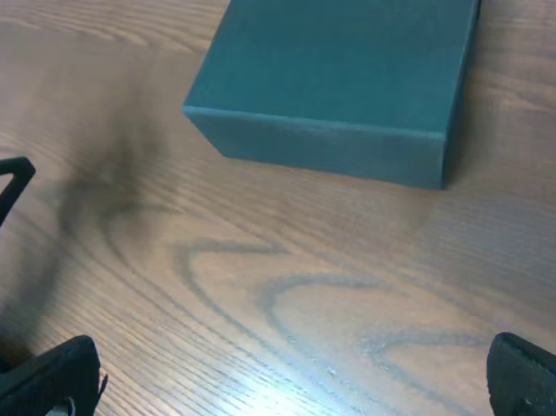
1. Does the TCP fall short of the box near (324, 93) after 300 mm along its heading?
No
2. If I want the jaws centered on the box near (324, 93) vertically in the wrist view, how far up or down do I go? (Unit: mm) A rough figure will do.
Up 35 mm
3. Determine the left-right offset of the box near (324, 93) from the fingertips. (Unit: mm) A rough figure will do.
Right 25 mm
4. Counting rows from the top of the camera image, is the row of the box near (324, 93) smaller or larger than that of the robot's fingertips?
Smaller
